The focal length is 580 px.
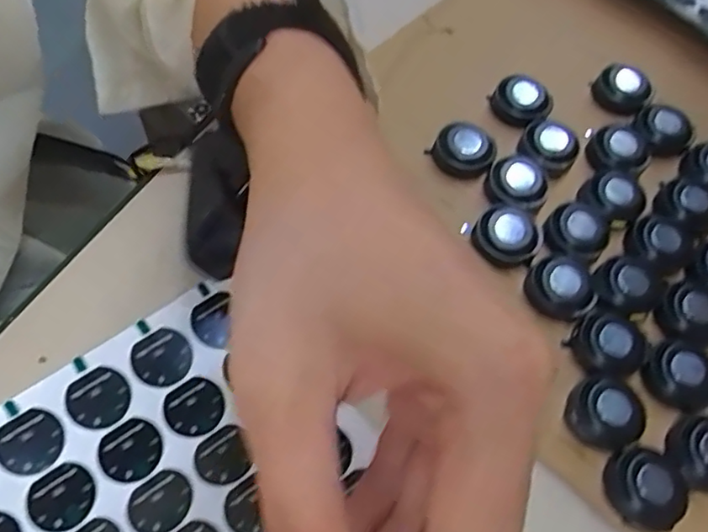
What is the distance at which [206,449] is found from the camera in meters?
0.23

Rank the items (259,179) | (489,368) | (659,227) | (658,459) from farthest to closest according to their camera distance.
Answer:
(659,227), (658,459), (259,179), (489,368)

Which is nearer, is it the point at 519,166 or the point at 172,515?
the point at 172,515

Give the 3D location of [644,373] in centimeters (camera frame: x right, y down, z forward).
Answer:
(12.7, 4.7, 25.6)

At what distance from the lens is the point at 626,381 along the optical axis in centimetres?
24.8

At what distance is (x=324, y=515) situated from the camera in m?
0.13

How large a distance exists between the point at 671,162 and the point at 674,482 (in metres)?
0.17

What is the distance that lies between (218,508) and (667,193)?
0.842ft

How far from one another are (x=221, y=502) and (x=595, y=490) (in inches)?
5.83

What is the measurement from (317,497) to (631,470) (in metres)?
0.16

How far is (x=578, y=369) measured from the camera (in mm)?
260

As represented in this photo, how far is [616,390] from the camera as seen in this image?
0.24 meters

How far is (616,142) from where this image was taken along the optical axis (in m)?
0.30

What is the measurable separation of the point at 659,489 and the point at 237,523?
161 millimetres

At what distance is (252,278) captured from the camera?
0.14 metres

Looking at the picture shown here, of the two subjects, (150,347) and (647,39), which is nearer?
(150,347)

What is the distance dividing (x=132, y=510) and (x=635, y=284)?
232 millimetres

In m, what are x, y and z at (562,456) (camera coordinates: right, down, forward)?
(0.086, 0.079, 0.241)

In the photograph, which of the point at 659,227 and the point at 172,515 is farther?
the point at 659,227

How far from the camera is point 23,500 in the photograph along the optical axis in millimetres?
217

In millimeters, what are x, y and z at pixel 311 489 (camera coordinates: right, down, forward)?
(-9, 49, 127)

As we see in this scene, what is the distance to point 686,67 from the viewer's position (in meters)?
0.36

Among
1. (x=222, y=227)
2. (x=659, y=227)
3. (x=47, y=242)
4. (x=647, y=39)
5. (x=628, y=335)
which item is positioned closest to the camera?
(x=222, y=227)
